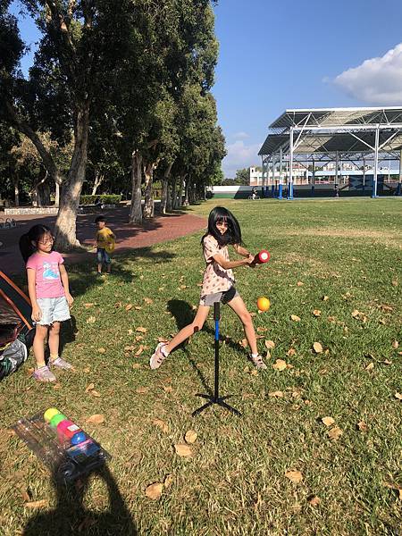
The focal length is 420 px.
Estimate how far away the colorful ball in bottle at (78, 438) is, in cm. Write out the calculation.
Edge pixels: (70, 443), (86, 434)
True span ~ 12.8 cm
Span in pixels = sqrt((86 - 70)**2 + (443 - 434)**2) = 18 px
Depth = focal length * true span / span in pixels = 420 * 12.8 / 18 = 298.7 cm
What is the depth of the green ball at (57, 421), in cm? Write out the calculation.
Edge pixels: (50, 425), (64, 415)
True span ~ 13.0 cm
Span in pixels = sqrt((64 - 50)**2 + (425 - 415)**2) = 17 px
Depth = focal length * true span / span in pixels = 420 * 13.0 / 17 = 321.2 cm
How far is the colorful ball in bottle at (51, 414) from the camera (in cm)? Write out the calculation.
Edge pixels: (44, 419), (56, 408)
True span ~ 12.7 cm
Span in pixels = sqrt((56 - 44)**2 + (419 - 408)**2) = 16 px
Depth = focal length * true span / span in pixels = 420 * 12.7 / 16 = 333.4 cm
